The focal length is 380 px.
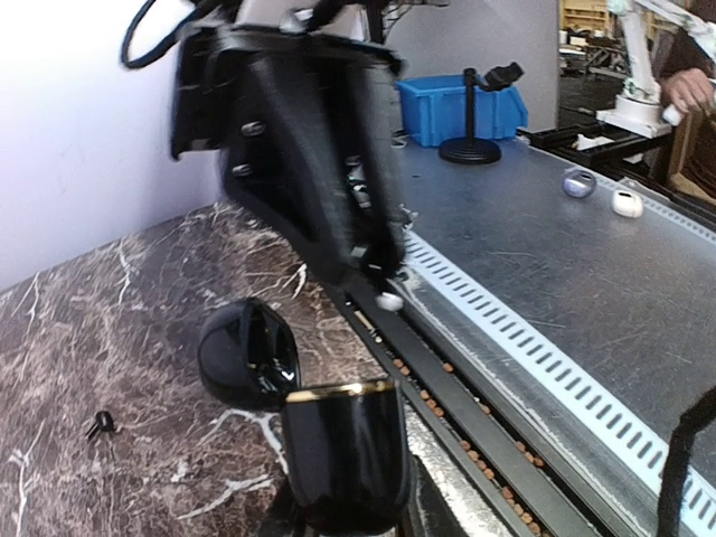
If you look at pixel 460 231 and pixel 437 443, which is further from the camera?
pixel 460 231

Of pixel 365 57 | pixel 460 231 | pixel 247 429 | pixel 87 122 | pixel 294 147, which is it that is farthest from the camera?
pixel 87 122

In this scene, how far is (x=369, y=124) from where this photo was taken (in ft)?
0.425

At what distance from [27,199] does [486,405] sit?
2.442 ft

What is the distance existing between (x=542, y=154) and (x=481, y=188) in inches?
8.07

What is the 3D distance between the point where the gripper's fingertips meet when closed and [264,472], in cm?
16.7

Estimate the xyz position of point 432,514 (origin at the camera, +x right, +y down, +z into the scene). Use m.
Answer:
(0.017, 0.049, 0.066)

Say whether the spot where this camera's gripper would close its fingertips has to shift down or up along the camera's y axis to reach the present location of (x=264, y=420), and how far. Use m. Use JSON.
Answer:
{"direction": "down", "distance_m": 0.055}

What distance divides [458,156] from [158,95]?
1.676 ft

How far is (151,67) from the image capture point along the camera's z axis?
19.99 inches

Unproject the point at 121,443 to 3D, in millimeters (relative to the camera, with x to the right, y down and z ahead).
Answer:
(-181, 137, 247)

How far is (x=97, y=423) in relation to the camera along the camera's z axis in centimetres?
25.2

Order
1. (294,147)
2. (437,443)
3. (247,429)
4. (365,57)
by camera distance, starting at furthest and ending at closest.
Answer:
(247,429)
(437,443)
(365,57)
(294,147)

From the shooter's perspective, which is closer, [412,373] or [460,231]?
[412,373]

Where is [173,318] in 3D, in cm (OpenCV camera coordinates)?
(-18.2, 5.0, 36.9)

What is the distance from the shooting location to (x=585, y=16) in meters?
3.627

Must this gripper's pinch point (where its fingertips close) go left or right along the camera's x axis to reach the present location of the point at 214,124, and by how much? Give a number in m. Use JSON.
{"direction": "left", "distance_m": 0.058}

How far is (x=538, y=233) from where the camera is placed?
16.13 inches

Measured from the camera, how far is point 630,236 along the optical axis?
1.254 ft

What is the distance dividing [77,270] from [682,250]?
32.97 inches

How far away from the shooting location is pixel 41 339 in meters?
0.360

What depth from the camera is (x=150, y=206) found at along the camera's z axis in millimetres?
618

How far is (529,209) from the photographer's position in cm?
45.7

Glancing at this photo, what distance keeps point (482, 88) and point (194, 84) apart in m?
0.549

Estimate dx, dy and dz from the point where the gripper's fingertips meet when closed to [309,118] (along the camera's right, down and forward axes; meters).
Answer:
(-0.015, -0.103, 0.025)

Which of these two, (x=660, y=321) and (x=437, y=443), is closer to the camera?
(x=437, y=443)

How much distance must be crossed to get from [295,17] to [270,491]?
0.259 meters
